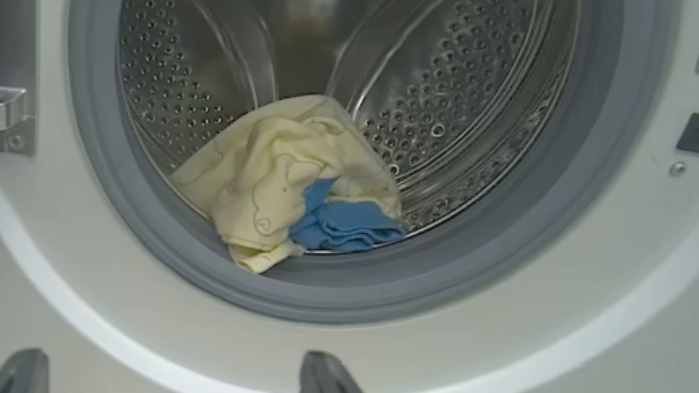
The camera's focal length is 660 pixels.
Measure the straight-line distance from pixel (79, 357) to the white washing machine near (653, 249). Answer in centimeters. A rough figure will do.
=> Roughly 37 cm.
From where this photo was taken, how far away is the white washing machine near (653, 249) in centimeters? A rough figure will do.
=> Roughly 44 cm.
what is distance of pixel (79, 357) to the camera
Answer in centimeters. A rough figure will do.
=> Roughly 42 cm.
What distance separates pixel (617, 28) from pixel (147, 178) in centimeters? A rough figure will do.
=> Roughly 27 cm.
How much further away from here is pixel (426, 47) than pixel (640, 295) in centimeters? A rough figure will do.
=> Roughly 29 cm.
does the camera sit more than 90 cm from pixel (617, 28)
=> No.
